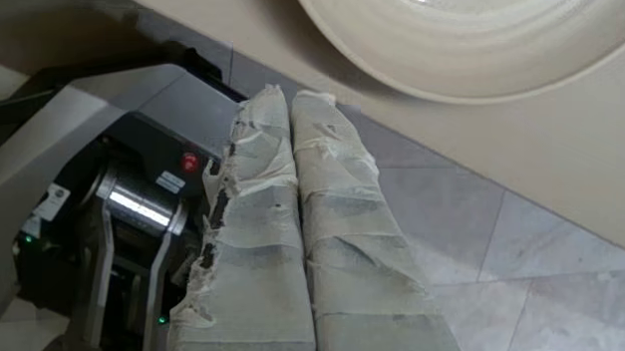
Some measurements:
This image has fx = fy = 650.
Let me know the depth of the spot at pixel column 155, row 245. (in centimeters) 104.6 cm
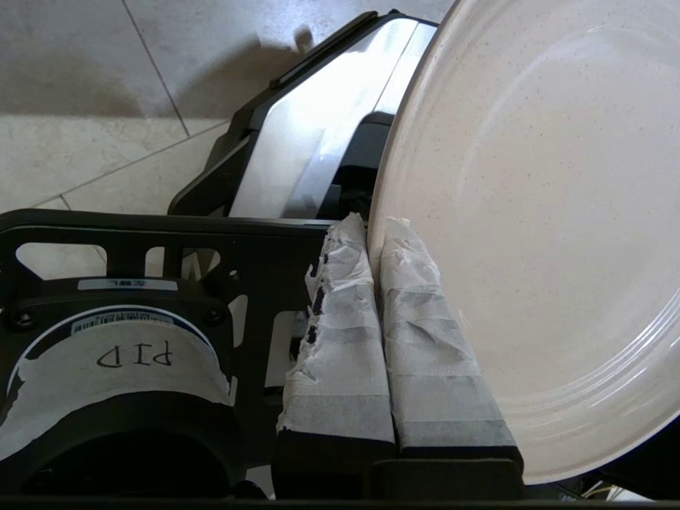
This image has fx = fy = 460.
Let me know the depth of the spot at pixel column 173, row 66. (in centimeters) 59.8 cm
